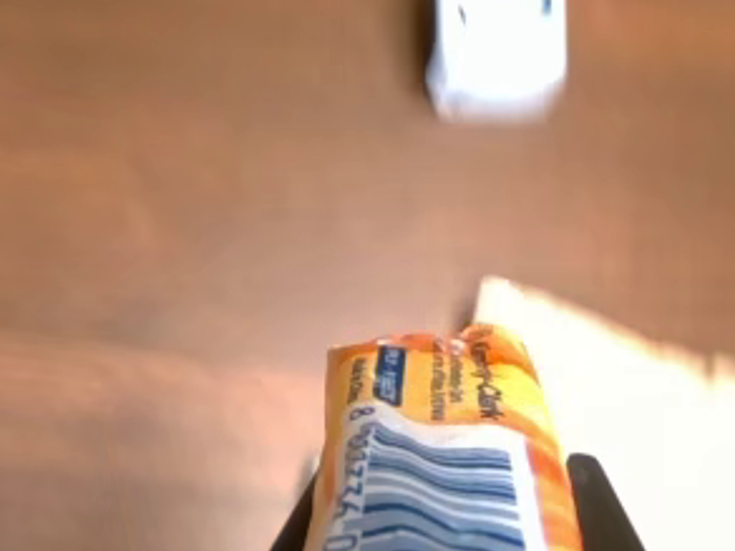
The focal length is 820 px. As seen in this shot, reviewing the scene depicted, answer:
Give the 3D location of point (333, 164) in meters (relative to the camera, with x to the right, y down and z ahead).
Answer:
(-0.023, -0.077, 0.567)

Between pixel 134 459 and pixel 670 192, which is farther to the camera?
pixel 670 192

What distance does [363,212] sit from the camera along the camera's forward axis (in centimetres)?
56.1

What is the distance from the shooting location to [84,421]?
1.603 feet

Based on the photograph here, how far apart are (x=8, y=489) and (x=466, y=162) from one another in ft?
1.161

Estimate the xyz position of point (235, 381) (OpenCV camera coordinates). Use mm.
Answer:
(-79, 64, 511)

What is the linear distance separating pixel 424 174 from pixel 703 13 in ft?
1.024

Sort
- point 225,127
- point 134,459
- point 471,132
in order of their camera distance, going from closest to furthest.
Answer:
1. point 134,459
2. point 225,127
3. point 471,132

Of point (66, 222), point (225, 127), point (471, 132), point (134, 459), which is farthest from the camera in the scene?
point (471, 132)

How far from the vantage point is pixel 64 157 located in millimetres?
532

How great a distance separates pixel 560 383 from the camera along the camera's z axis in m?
0.532

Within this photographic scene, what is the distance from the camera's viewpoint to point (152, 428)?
49.4 cm

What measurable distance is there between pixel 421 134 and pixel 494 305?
0.135m

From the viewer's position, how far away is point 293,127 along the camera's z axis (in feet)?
1.867

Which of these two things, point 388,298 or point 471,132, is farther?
point 471,132

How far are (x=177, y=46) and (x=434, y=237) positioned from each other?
8.78 inches

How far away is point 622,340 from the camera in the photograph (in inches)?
22.46

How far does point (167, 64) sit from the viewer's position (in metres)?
0.565

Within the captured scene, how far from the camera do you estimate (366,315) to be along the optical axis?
0.539 m

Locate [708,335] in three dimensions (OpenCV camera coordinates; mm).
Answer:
(249, 44, 585)

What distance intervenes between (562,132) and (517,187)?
0.210 feet

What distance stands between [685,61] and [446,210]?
0.263 metres

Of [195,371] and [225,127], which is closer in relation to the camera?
[195,371]
